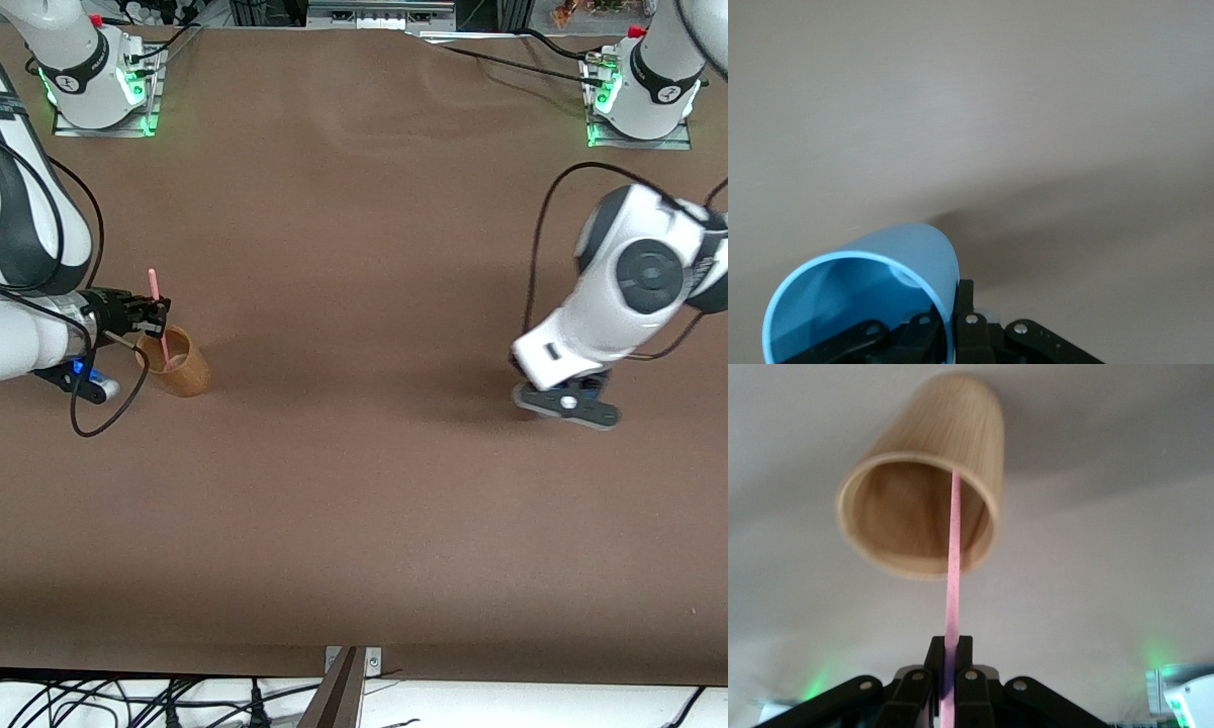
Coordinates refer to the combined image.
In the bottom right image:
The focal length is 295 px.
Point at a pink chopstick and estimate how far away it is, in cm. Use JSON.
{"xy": [953, 560], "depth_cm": 16.3}
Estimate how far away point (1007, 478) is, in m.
0.26
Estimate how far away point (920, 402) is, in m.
0.18
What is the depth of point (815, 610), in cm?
45.0
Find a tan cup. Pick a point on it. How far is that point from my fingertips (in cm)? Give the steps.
Where the fingertips would meet: pixel (953, 654), depth ≈ 16.4 cm
Tan cup: pixel (948, 441), depth ≈ 14.6 cm
Ahead = object depth - fingertip depth = 14.6 - 16.4 = -1.8 cm
Right of the fingertips ≈ -0.1 cm
Down from the fingertips ≈ -11.3 cm
Distance = √(ahead² + right² + down²) = √((-1.8)² + (-0.1)² + (-11.3)²) = 11.4 cm
